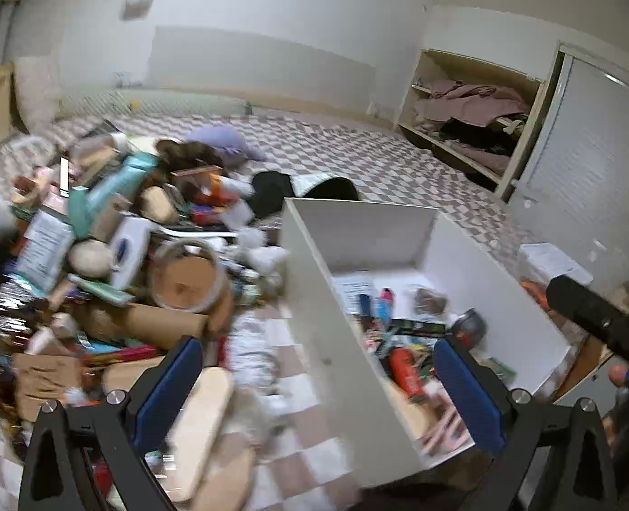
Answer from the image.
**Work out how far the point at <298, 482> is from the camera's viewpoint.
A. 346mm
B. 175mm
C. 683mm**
B. 175mm

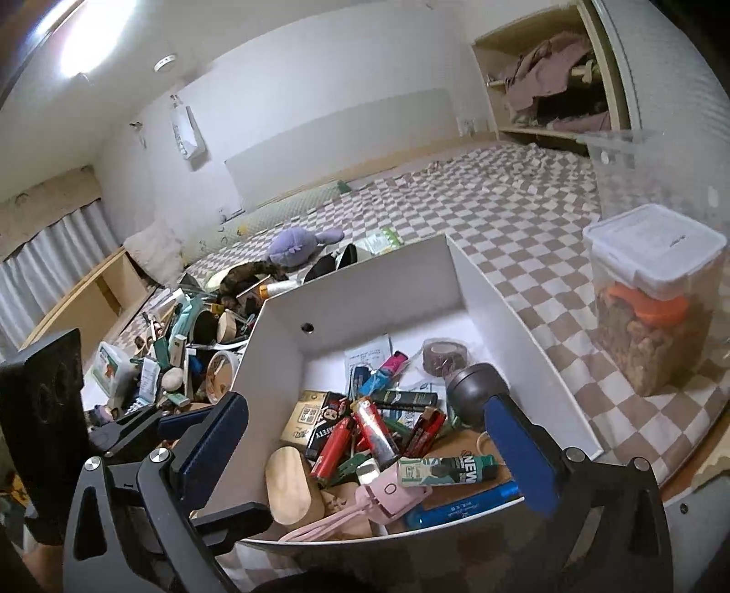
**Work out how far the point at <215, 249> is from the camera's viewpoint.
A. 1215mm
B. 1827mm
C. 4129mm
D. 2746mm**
A. 1215mm

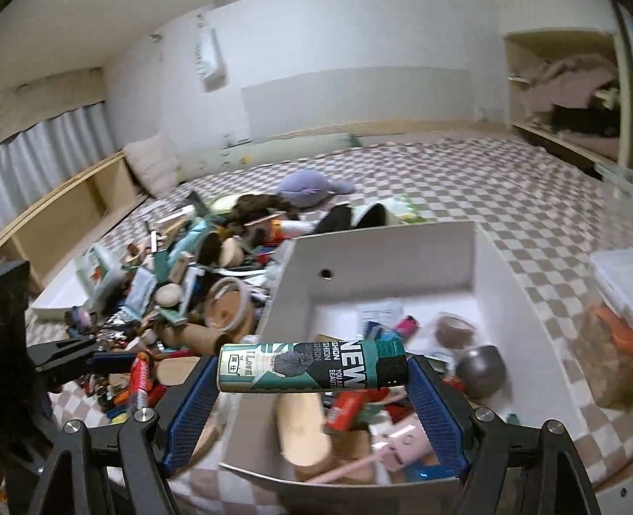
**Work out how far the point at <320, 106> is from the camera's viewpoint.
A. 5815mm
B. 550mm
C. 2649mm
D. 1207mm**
D. 1207mm

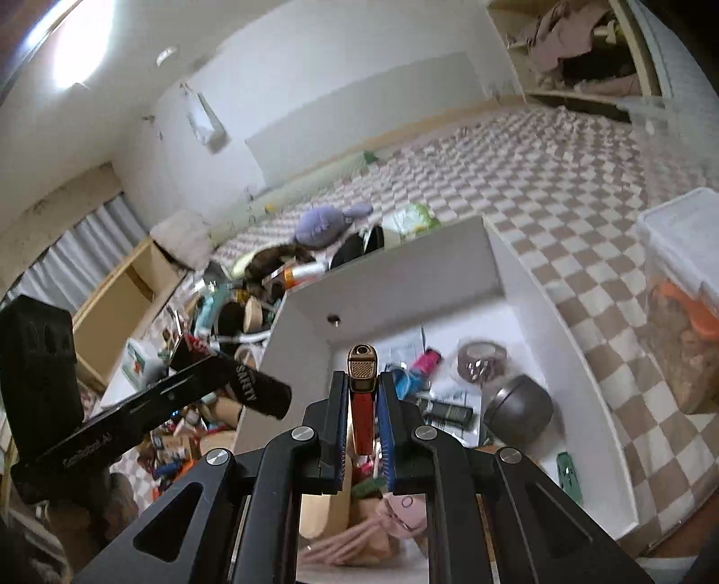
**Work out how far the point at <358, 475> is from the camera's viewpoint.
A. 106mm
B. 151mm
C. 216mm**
C. 216mm

